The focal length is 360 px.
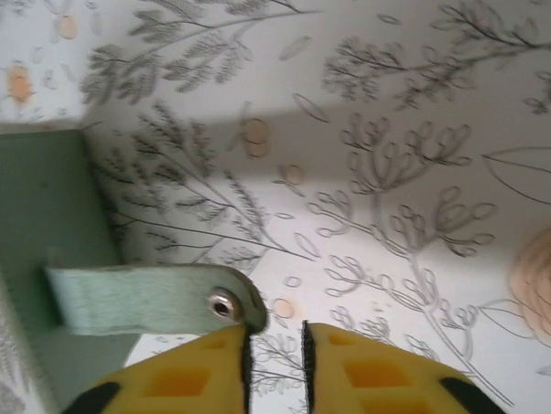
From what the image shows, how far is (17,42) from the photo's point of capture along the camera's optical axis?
16.6 centimetres

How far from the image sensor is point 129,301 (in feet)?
0.34

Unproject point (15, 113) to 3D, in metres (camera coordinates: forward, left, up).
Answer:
(0.183, 0.136, 0.049)

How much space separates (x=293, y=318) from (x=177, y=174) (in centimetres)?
7.5

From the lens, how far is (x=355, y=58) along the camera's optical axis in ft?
0.34

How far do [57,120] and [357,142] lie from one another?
14.5 cm

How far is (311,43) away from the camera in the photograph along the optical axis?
0.11m

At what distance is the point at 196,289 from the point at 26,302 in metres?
0.06

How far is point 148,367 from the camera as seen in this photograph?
68 millimetres

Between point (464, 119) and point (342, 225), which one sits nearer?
point (464, 119)

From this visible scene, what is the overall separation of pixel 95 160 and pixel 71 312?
0.255 feet

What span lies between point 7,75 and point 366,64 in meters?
0.18

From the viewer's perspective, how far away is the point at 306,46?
0.11 m

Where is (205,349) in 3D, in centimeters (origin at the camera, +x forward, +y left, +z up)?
(7.5, 1.5, -3.0)

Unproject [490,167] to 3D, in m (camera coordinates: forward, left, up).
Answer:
(0.096, -0.058, 0.011)

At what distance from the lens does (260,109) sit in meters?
0.12

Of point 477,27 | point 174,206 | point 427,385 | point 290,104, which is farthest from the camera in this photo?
point 174,206

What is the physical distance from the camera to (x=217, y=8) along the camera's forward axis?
11.7cm

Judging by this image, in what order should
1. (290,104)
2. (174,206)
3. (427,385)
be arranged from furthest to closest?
(174,206)
(290,104)
(427,385)

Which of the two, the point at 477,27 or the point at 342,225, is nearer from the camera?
the point at 477,27

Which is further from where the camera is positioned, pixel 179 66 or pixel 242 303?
pixel 179 66

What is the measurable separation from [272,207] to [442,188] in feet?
0.19

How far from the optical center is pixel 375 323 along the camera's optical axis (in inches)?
4.95
